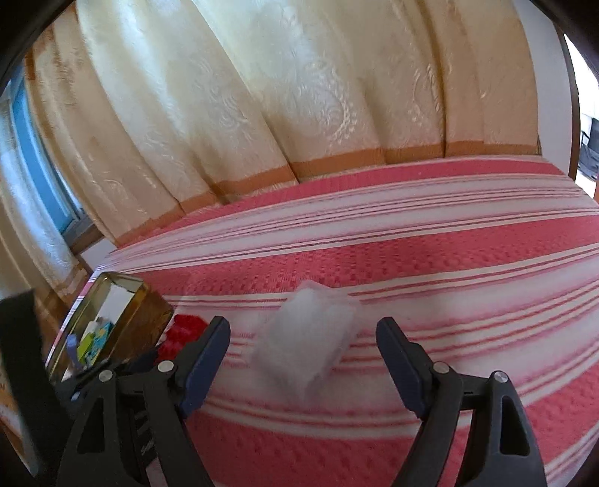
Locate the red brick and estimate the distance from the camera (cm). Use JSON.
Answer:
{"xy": [184, 332], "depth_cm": 15.5}

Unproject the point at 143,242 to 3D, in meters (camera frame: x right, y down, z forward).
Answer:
(-0.411, -0.041, 0.491)

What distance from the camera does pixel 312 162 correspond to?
13.97 inches

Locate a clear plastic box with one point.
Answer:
[307, 337]

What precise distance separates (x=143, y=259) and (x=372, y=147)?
0.490 metres

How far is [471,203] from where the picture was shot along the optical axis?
0.190 m

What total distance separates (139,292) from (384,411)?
9.05 inches

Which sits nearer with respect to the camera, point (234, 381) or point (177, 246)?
point (234, 381)

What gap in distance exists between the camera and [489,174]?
0.216 m

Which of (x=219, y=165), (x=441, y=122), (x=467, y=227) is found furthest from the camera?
(x=219, y=165)

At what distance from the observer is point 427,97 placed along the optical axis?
245mm

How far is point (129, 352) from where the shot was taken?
0.163 metres

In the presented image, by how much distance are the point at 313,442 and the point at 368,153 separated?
0.363m

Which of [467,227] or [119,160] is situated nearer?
[467,227]

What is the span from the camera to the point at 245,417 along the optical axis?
11.6 centimetres

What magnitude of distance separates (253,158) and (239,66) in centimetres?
15.8

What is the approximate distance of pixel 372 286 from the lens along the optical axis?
165 millimetres

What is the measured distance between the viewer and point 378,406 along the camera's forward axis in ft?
0.325

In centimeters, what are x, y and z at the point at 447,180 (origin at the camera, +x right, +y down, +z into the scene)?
(18.2, -9.8, 23.7)
